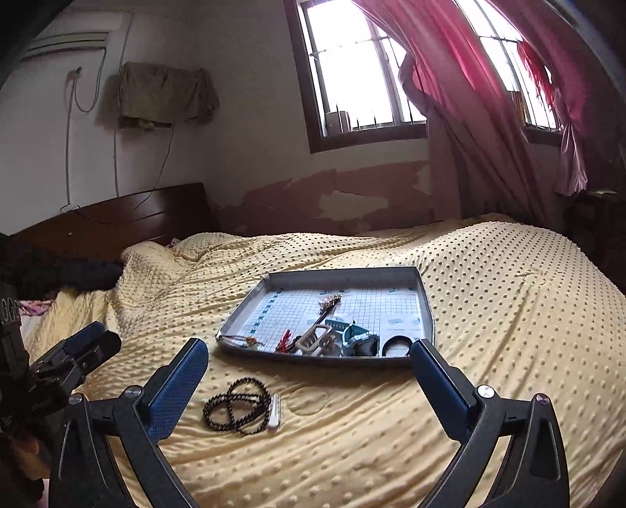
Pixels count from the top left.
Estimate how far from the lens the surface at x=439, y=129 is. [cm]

approximately 85.7 centimetres

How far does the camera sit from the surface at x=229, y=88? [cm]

approximately 125.1 centimetres

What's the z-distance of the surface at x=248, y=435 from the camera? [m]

approximately 0.235 metres

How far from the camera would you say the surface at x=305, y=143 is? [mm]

approximately 1208 millimetres

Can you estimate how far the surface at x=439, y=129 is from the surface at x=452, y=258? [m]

approximately 0.803 metres

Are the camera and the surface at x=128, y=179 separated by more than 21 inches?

yep

